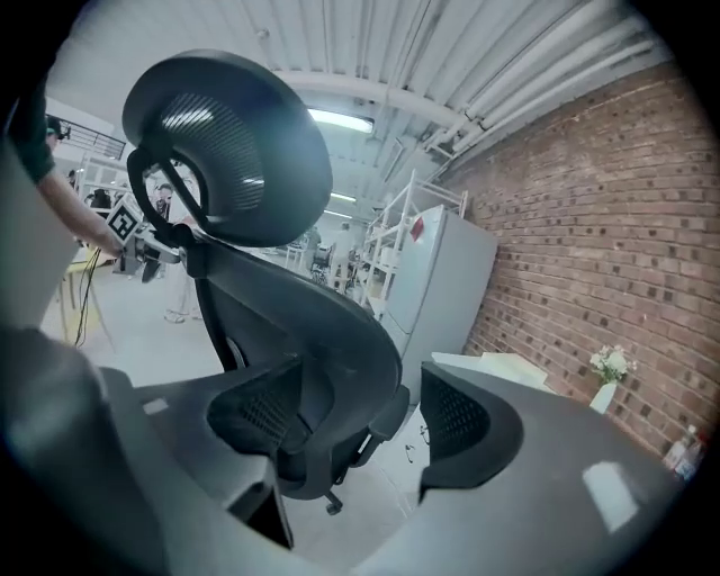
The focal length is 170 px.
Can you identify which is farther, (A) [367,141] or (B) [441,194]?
(A) [367,141]

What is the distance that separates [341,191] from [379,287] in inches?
151.29

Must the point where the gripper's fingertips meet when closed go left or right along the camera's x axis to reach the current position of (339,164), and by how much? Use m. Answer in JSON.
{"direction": "left", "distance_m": 0.414}

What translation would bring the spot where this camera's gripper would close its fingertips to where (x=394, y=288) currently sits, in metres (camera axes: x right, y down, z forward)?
(0.326, 0.020, 1.362)

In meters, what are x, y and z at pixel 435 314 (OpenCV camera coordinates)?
(0.530, 0.233, 1.084)

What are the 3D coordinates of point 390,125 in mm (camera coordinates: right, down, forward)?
(457, -2141, 1846)

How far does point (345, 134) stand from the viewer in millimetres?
2289

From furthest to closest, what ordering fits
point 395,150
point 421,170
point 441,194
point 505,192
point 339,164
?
point 339,164 → point 421,170 → point 395,150 → point 441,194 → point 505,192

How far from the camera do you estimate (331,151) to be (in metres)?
2.907

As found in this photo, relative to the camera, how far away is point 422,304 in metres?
1.055

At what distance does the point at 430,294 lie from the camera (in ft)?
3.431

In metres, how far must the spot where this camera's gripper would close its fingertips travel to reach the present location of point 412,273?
1.165

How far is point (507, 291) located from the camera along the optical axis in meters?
0.949

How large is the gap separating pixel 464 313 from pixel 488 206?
1.003 m

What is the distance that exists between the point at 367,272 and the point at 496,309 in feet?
9.221

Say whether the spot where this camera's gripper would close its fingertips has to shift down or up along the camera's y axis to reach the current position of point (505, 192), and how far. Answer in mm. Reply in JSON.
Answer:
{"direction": "up", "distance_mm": 774}

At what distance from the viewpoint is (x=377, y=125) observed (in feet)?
6.140

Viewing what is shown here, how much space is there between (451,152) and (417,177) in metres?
0.974

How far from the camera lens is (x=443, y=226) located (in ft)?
3.156

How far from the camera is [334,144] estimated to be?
8.687 feet

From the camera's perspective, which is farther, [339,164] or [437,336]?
[339,164]

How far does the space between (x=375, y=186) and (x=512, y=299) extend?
13.605ft

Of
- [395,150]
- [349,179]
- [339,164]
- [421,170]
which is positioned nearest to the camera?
[395,150]

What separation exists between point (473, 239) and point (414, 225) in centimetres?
43.6

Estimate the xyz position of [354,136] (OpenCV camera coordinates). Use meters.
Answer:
(-0.048, -2.358, 2.304)

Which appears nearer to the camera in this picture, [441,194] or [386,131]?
[441,194]

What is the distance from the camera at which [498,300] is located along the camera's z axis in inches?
39.78
